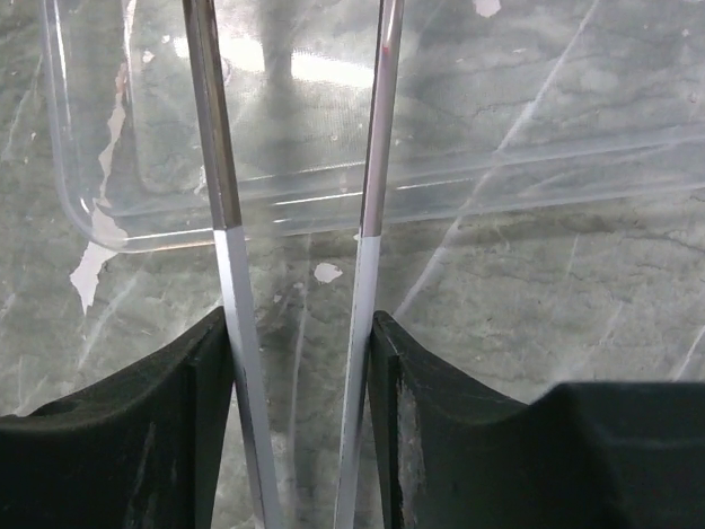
Q1. Give me the range from the camera to the surface at column 466, row 172.
A. 9 centimeters
B. 15 centimeters
A1. B. 15 centimeters

Q2. How far is the surface at column 151, row 508 away from the surface at column 505, row 360?
A. 22 centimeters
B. 11 centimeters
A2. B. 11 centimeters

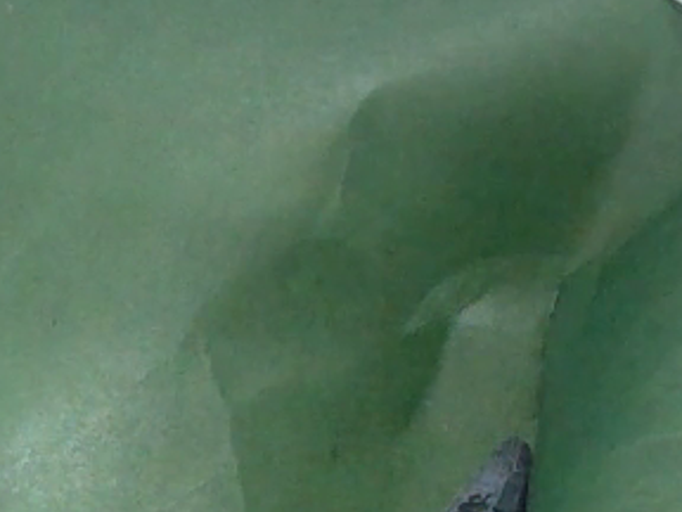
Q3. Give me the range from the camera to the surface at column 394, row 136.
A. 22 centimeters
B. 13 centimeters
A3. A. 22 centimeters

Q4. How far is the surface at column 176, row 389 away from the surface at column 93, row 152?
A. 2 centimeters
B. 1 centimeter
C. 6 centimeters
D. 3 centimeters
A4. C. 6 centimeters

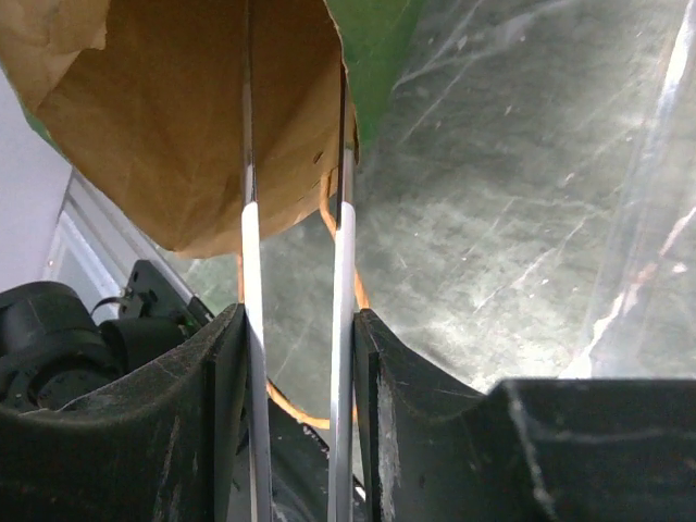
Q5. Give me the range from the camera to the surface at column 135, row 137.
A. 5 centimeters
B. 3 centimeters
C. 22 centimeters
D. 11 centimeters
A5. C. 22 centimeters

Q6. How far is the surface at column 519, row 331 away from the surface at column 175, row 443?
A. 20 centimeters
B. 12 centimeters
C. 35 centimeters
A6. A. 20 centimeters

